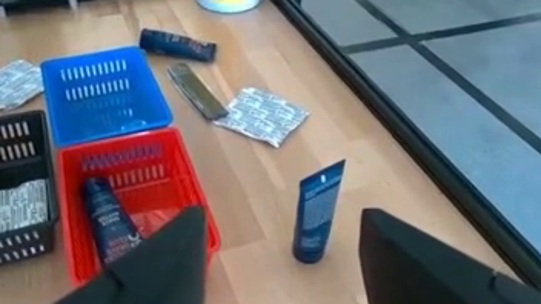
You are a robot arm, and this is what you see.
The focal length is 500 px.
1. Say whether the spot at x=537, y=151 is located less than 80 cm from the camera that shot this.
No.
2. Say whether the spot at x=171, y=251 is located less than 5 cm from the camera that shot this.
No.
3. Say whether the spot at x=526, y=97 is located less than 100 cm from the camera that shot this.
No.
